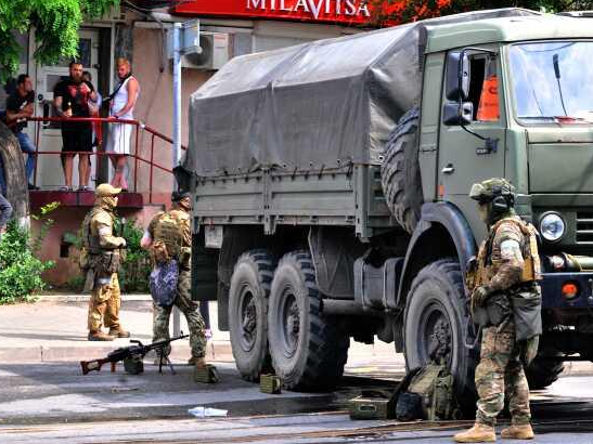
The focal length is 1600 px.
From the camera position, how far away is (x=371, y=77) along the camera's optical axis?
13.2 metres

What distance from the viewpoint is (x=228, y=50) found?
25633mm

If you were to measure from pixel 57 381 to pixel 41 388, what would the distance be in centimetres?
60

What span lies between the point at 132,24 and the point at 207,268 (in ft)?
29.6

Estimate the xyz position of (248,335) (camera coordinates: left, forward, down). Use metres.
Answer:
(0.47, 15.83, 1.12)

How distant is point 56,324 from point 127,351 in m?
4.31

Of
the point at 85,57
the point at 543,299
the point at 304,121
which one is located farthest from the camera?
the point at 85,57

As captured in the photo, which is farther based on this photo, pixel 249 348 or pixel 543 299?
pixel 249 348

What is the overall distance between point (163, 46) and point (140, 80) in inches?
26.2

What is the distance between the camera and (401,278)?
12528 millimetres

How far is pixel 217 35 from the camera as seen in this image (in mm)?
25493

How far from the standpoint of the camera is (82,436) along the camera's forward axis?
10979mm

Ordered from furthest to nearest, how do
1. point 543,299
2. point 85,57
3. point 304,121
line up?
point 85,57
point 304,121
point 543,299

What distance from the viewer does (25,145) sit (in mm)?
23483

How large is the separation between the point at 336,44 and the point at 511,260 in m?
4.82

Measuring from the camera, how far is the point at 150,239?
1650cm

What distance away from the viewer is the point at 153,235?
1630 cm

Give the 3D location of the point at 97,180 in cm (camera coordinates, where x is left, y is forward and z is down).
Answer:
(310, 2490, -65)

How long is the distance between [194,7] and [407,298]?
43.8ft

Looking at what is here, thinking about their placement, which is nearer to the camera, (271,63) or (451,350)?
(451,350)

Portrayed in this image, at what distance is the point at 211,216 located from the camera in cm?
1641

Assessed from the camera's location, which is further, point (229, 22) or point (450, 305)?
point (229, 22)

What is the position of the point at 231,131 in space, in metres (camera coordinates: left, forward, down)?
(0.65, 15.99, -0.90)
